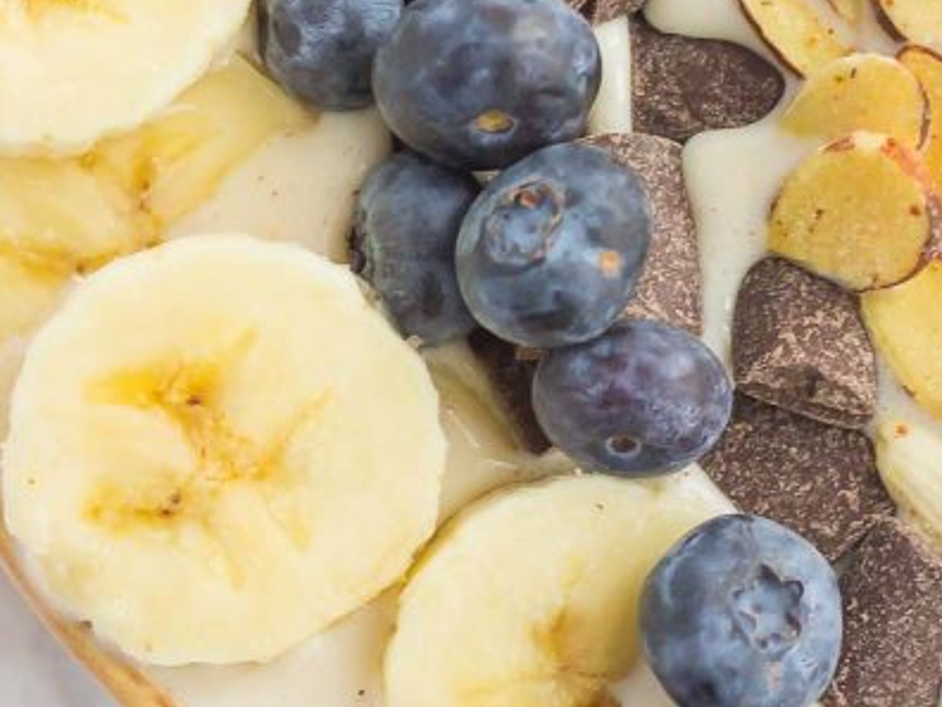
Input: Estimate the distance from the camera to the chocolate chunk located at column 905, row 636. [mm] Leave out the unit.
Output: 239
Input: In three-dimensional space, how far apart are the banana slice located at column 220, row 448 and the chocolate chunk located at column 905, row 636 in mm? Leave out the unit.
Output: 50
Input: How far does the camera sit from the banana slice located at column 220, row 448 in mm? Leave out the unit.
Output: 232
